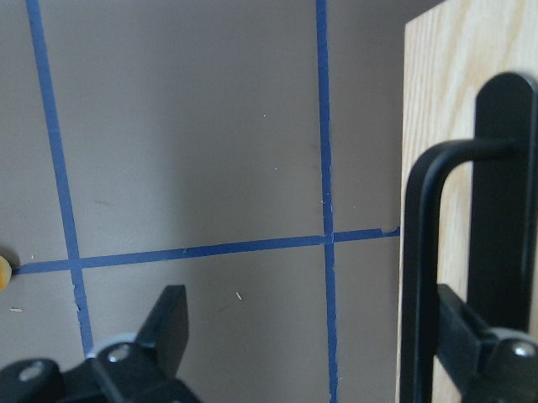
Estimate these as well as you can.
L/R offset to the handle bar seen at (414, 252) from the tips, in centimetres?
3.4 cm right
